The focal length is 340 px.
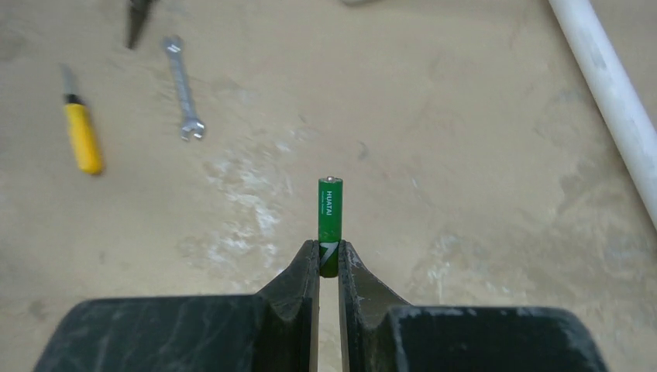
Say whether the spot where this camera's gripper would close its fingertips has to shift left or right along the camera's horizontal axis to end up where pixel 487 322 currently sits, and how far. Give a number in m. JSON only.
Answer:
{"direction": "right", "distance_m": 0.017}

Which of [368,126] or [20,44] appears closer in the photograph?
[368,126]

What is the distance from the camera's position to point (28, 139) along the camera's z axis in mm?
372

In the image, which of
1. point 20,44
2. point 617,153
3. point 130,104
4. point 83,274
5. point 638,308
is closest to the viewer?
point 638,308

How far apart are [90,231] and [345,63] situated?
1.006ft

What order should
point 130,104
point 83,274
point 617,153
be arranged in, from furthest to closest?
1. point 130,104
2. point 83,274
3. point 617,153

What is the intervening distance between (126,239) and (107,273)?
0.036 metres

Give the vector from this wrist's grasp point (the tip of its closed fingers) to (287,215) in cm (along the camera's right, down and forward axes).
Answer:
(-4.2, -0.4, 16.0)

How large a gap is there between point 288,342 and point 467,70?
13.20 inches

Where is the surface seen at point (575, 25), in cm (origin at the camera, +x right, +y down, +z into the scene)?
(21.1, -14.5, 29.2)

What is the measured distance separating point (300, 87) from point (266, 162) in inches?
3.35

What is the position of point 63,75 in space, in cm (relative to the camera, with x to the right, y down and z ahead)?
(-31.7, -13.4, 38.8)

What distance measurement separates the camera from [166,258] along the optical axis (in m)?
0.314

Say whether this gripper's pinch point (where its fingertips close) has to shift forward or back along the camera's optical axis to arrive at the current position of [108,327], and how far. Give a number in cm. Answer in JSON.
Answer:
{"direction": "back", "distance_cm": 11.5}

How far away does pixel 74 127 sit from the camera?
34.7cm

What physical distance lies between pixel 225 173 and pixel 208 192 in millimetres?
24

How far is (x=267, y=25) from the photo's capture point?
366 mm

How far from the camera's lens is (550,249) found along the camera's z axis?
0.888 ft

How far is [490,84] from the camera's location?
313mm

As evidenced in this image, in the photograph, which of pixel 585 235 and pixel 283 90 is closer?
pixel 585 235

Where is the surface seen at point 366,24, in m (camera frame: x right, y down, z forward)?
(0.033, -0.173, 0.349)

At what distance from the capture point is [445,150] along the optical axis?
0.303 metres

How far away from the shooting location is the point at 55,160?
35.9 cm

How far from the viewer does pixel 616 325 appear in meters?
0.251

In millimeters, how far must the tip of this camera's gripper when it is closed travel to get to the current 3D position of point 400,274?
152

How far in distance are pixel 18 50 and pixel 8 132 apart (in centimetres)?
11.0

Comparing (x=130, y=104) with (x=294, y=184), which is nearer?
(x=294, y=184)
